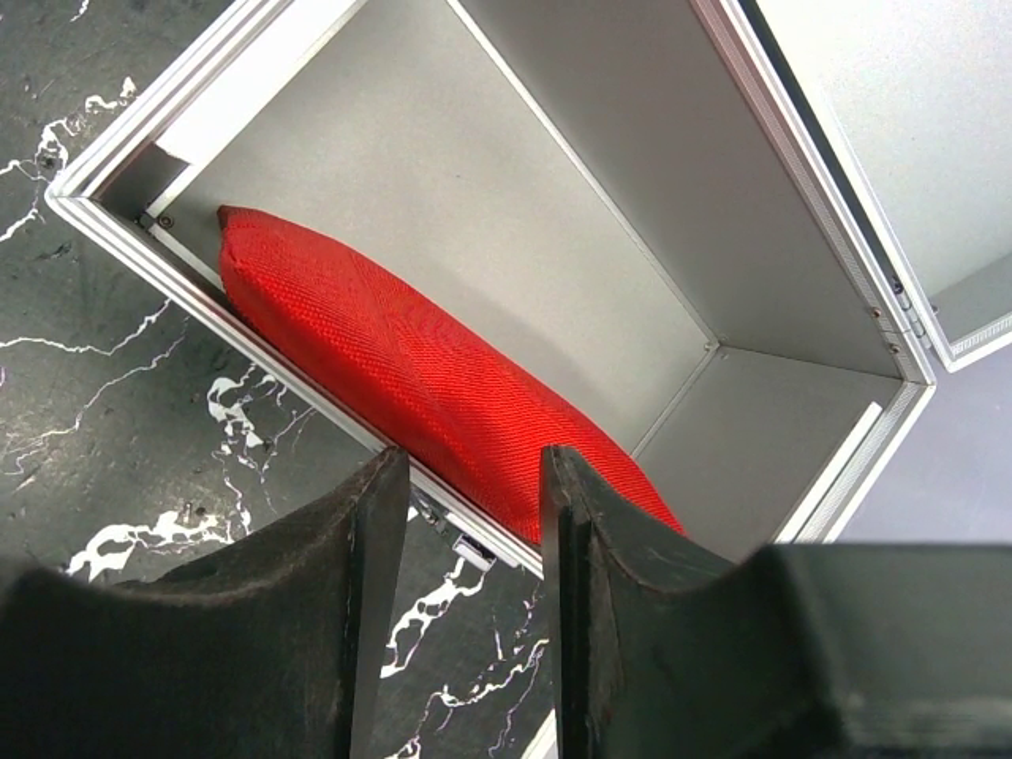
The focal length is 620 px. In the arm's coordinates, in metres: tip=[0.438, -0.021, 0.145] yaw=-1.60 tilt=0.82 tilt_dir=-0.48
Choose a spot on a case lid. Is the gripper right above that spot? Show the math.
Case lid: at (905, 83)
Spot straight below the gripper: (458, 445)
Error right in the picture: about 0.170 m
Error up in the picture: about 0.111 m
Picture right, in the arm's axes = (cos(yaw), sin(yaw)) = (cos(-1.60), sin(-1.60)) = (-0.029, -1.000)
Picture up, in the arm's axes = (-sin(yaw), cos(yaw)) = (1.000, -0.029)
Move = error right * picture right + error up * picture up = 0.170 * (-0.029, -1.000) + 0.111 * (1.000, -0.029) = (0.106, -0.173) m
New position = tip + move = (0.438, -0.021) + (0.106, -0.173) = (0.544, -0.194) m
Distance to move = sqrt(0.106^2 + (-0.173)^2) = 0.203 m
Lined up (within 0.02 m)? 0.203 >= 0.02, so no
